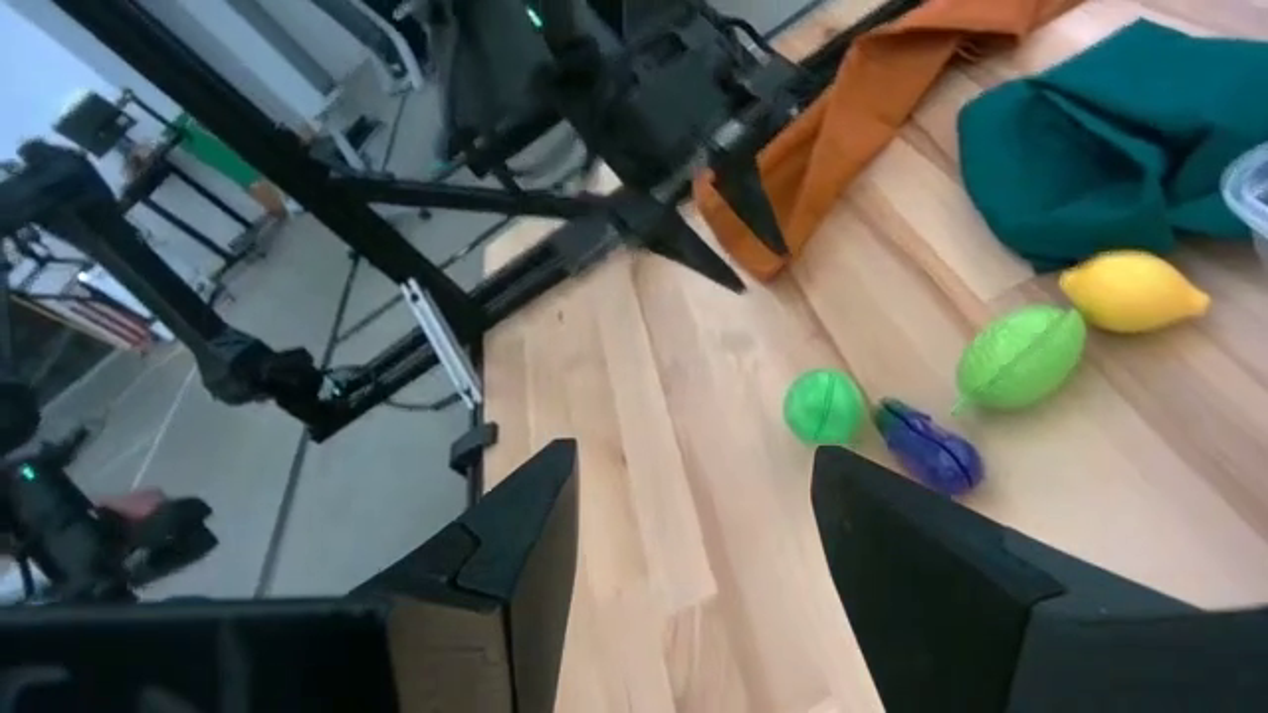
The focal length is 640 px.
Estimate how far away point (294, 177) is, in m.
0.599
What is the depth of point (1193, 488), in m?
0.305
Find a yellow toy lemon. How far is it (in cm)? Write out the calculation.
Pixel: (1134, 296)
Edges: (1135, 252), (1135, 331)
Span in the image = 331 - 252 = 79 px
Physical span ≈ 4.2 cm
Distance = focal length × physical span / span in the image = 640 × 4.2 / 79 = 34.0 cm
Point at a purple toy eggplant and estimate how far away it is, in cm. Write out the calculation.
Pixel: (940, 456)
Edges: (874, 414), (976, 482)
Span in the image = √((976 - 874)² + (482 - 414)²) = 123 px
Physical span ≈ 7.0 cm
Distance = focal length × physical span / span in the image = 640 × 7.0 / 123 = 36.4 cm
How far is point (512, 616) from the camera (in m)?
0.061
